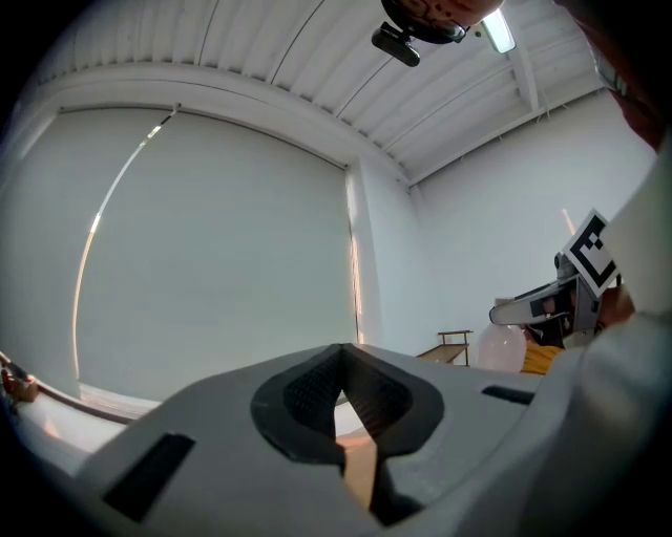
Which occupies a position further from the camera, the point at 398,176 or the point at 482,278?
the point at 398,176

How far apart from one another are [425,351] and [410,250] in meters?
1.01

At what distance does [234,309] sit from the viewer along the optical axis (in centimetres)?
70.9

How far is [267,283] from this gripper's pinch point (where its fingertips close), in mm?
835

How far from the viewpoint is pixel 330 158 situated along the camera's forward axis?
4.828 ft

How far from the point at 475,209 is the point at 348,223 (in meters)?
1.50

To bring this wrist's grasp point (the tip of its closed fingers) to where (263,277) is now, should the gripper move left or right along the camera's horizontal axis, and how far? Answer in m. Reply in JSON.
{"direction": "left", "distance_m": 0.418}

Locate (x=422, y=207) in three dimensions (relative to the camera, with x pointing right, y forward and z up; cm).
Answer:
(115.8, 190.8, 79.9)

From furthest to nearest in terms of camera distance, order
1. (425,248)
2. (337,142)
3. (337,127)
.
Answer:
(425,248), (337,142), (337,127)

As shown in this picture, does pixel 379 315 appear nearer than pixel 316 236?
Yes

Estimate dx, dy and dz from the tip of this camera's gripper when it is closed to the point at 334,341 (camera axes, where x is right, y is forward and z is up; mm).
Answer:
(-22, 890, -450)

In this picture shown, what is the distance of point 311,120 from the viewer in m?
1.12

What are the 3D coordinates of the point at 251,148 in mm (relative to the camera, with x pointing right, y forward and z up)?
(-659, 974, 918)

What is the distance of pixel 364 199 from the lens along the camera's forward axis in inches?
51.72

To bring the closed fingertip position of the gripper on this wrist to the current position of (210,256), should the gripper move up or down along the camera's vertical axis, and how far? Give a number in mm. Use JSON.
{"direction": "up", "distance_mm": 105}

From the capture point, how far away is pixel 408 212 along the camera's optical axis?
181.0 cm

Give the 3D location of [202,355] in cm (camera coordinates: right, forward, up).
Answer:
(-63.2, 55.4, -41.9)

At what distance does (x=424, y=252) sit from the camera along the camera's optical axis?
1.78m

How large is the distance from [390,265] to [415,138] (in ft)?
5.46

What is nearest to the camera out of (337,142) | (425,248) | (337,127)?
(337,127)

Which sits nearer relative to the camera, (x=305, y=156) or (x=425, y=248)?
(x=305, y=156)

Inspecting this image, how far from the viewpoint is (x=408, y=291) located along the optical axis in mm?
1313

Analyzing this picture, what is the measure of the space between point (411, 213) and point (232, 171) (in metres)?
1.92

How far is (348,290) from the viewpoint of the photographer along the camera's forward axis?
1185 millimetres

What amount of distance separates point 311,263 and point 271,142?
3.686 ft

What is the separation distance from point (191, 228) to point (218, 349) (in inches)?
25.27

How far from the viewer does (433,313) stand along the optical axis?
153.9cm
